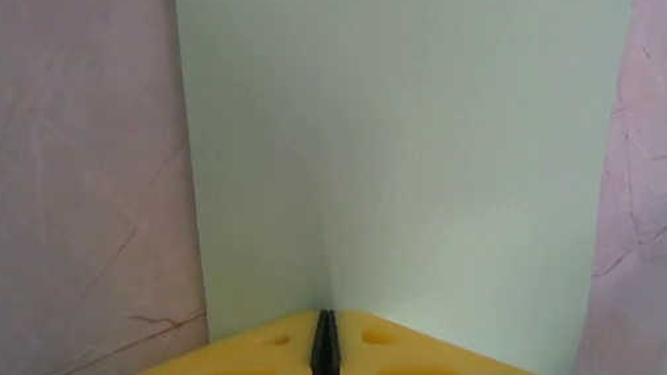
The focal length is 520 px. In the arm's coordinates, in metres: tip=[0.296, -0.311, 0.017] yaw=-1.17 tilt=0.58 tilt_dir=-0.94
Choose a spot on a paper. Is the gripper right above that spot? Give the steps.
Paper: pixel (401, 26)
Spot straight below the gripper: (322, 334)
Offset right in the image: about 0.014 m
Offset up in the image: about 0.054 m
Image right, in the arm's axes = (cos(yaw), sin(yaw)) = (cos(-1.17), sin(-1.17)) = (0.390, -0.921)
Image up, in the arm's axes = (-sin(yaw), cos(yaw)) = (0.921, 0.390)
Move = offset right * image right + offset up * image up = 0.014 * (0.390, -0.921) + 0.054 * (0.921, 0.390) = (0.055, 0.008) m
Goal = tip + move = (0.296, -0.311) + (0.055, 0.008) = (0.351, -0.303) m
Distance to move = sqrt(0.055^2 + 0.008^2) = 0.056 m
Lined up (within 0.02 m)? 0.056 >= 0.02, so no
